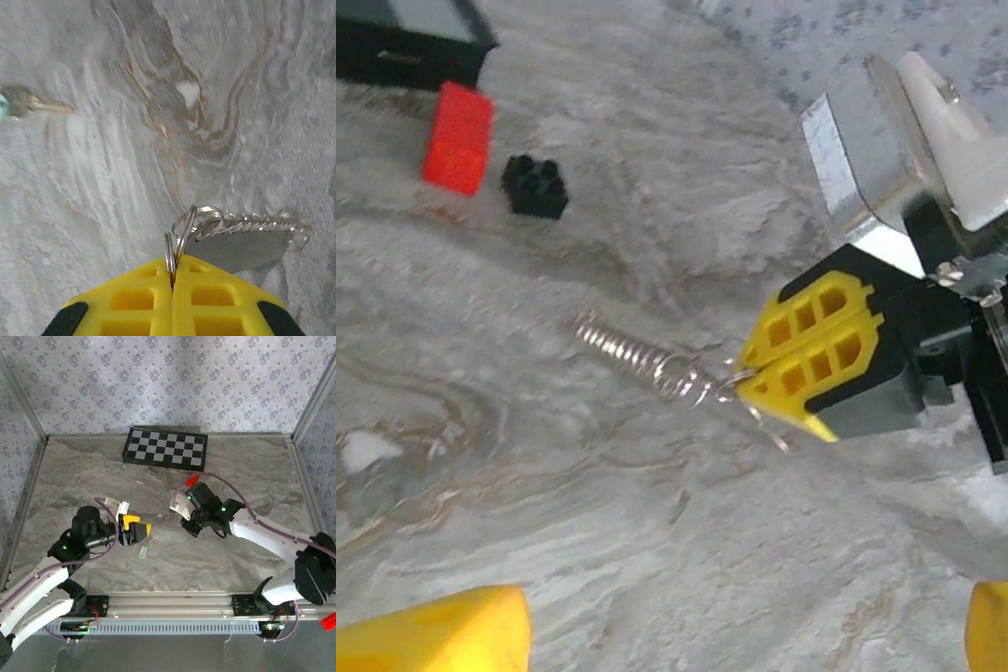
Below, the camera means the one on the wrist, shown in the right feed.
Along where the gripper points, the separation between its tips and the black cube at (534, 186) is 0.325 metres.
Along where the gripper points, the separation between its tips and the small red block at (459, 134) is 0.307 metres.
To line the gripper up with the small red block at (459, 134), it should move 0.161 metres to the left and 0.048 metres up.
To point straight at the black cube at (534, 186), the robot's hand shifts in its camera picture up.
